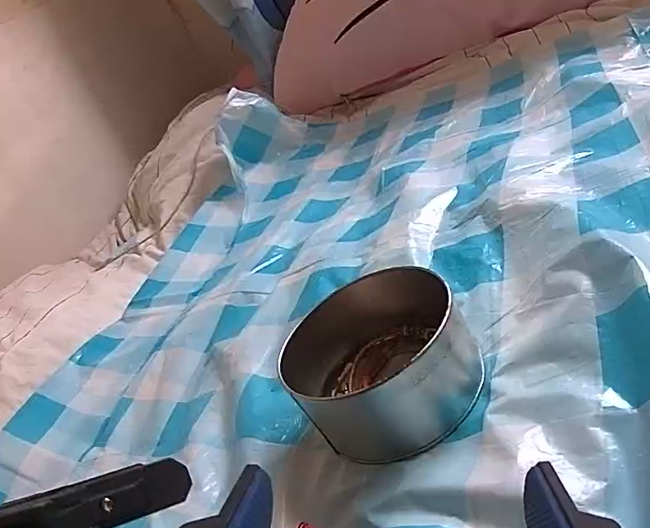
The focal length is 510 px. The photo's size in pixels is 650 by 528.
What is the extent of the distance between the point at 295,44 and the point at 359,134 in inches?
11.00

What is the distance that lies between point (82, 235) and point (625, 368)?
990 millimetres

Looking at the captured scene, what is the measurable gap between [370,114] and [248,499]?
823mm

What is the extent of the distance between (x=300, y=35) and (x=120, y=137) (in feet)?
1.523

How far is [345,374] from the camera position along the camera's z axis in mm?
295

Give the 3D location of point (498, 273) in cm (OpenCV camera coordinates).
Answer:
(10.7, 0.4, 29.9)

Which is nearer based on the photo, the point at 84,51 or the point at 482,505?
the point at 482,505

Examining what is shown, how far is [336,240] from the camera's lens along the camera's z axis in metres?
0.468

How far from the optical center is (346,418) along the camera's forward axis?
223mm

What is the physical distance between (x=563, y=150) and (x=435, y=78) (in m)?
0.509

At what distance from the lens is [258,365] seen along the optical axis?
0.349 metres

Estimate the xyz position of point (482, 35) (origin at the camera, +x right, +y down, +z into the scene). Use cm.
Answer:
(25.9, -41.5, 79.9)

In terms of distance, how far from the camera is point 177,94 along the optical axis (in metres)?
1.235

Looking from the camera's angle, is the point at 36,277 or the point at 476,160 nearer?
the point at 476,160

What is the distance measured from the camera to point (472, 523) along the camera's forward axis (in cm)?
17.2

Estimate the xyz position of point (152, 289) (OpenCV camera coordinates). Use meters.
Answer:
(-0.217, 0.026, 0.609)

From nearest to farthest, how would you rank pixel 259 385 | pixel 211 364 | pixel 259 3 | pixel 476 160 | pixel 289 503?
1. pixel 289 503
2. pixel 259 385
3. pixel 211 364
4. pixel 476 160
5. pixel 259 3

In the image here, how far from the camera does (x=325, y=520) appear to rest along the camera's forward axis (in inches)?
8.52

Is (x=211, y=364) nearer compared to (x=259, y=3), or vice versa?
(x=211, y=364)

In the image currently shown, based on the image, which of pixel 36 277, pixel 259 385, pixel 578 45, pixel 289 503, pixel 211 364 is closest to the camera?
pixel 289 503

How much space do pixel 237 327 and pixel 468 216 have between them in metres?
0.217

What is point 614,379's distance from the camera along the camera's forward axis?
7.28 inches

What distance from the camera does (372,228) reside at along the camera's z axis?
45.6 centimetres
